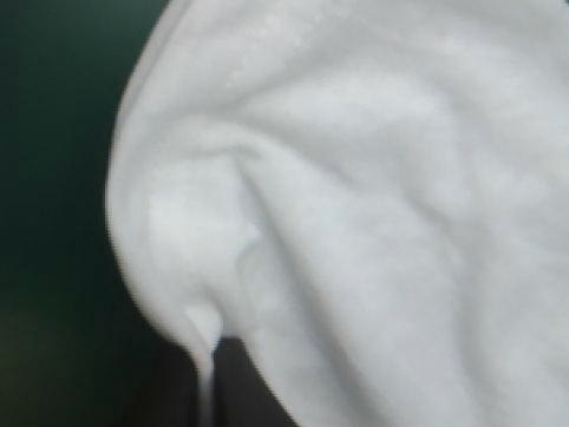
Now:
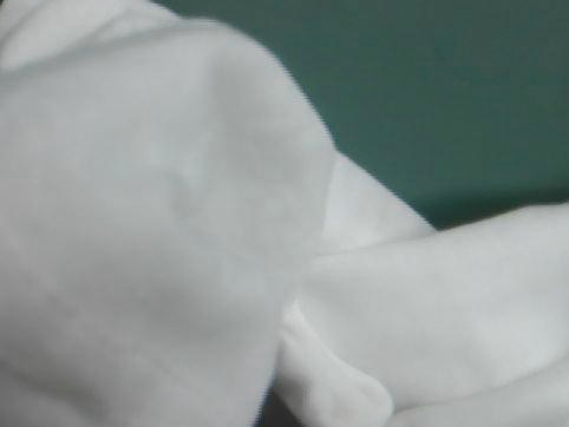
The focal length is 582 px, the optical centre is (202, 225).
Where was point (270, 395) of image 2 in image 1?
on the gripper
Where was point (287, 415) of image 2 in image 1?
on the gripper
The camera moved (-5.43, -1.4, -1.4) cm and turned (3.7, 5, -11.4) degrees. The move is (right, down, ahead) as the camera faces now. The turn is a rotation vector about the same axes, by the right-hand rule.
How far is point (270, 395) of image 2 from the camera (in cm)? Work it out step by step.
Match in image 1: it moves with the camera, so can't triangulate
Depth by eye ~ 9.1 cm
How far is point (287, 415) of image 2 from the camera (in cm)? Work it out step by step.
Match in image 1: it moves with the camera, so can't triangulate
Depth by eye ~ 8.6 cm
